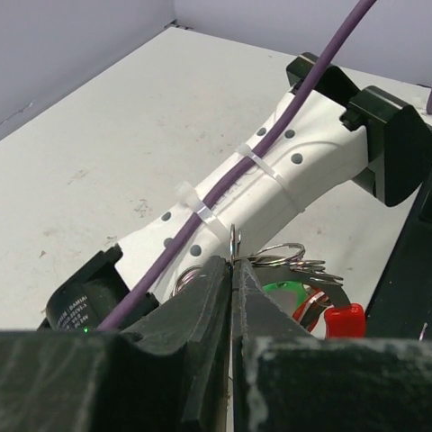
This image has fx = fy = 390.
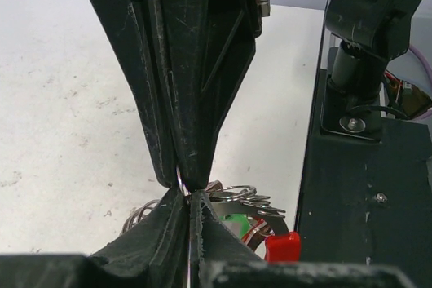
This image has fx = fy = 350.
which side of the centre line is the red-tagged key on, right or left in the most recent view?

Right.

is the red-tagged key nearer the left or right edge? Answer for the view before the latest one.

Right.

